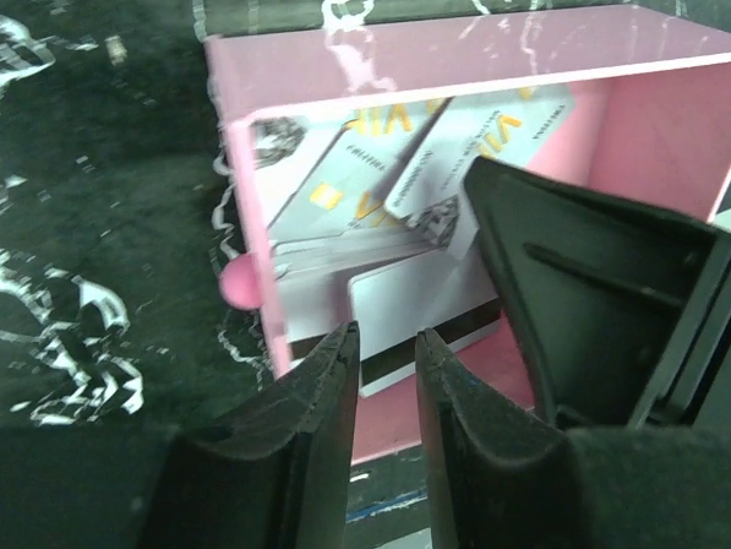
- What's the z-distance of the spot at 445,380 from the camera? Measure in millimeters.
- 99 millimeters, roughly.
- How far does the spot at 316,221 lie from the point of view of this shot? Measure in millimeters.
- 211 millimeters or so.
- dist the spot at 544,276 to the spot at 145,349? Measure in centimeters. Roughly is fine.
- About 17 centimeters apart.
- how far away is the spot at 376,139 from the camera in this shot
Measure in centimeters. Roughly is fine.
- Looks like 20 centimeters.
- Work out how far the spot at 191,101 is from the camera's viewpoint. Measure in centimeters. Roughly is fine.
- The spot at 191,101 sits about 18 centimeters away.
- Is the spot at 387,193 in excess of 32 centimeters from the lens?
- No.
